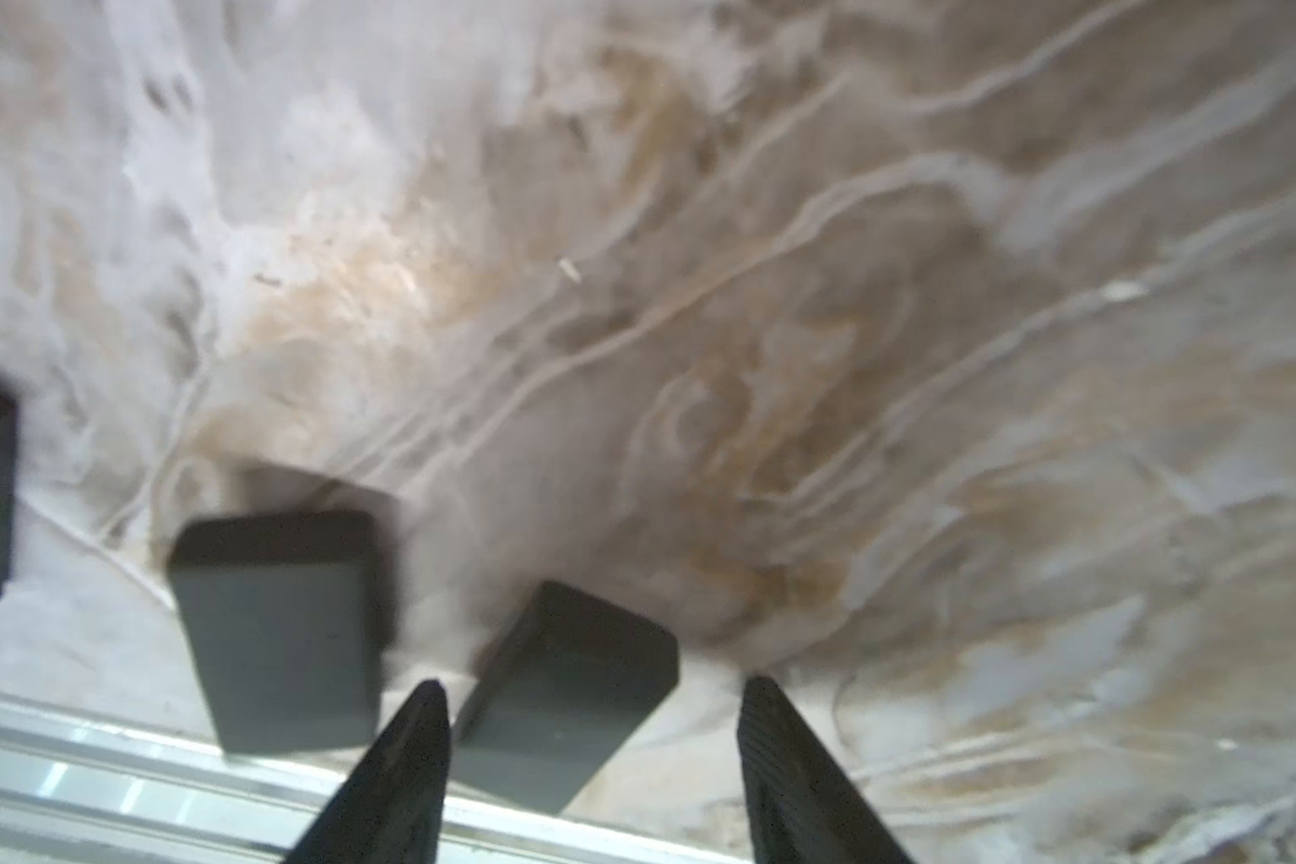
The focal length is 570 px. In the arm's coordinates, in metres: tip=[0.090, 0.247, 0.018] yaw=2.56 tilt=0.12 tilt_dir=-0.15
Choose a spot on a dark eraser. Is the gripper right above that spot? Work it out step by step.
Dark eraser: pixel (561, 698)
Spot straight below the gripper: (600, 711)
Offset right in the image ≈ -0.007 m
Offset up in the image ≈ 0.006 m
Image right, in the arm's axes = (cos(yaw), sin(yaw)) = (cos(2.56), sin(2.56)) = (-0.836, 0.549)
Image up, in the arm's axes = (-sin(yaw), cos(yaw)) = (-0.549, -0.836)
Move = offset right × image right + offset up × image up = -0.007 × (-0.836, 0.549) + 0.006 × (-0.549, -0.836) = (0.003, -0.009) m
New position = tip + move = (0.090, 0.247) + (0.003, -0.009) = (0.093, 0.238) m
Length of the move = √(0.003² + (-0.009)²) = 0.009 m
Lined up (within 0.02 m)? 0.009 < 0.02, so yes
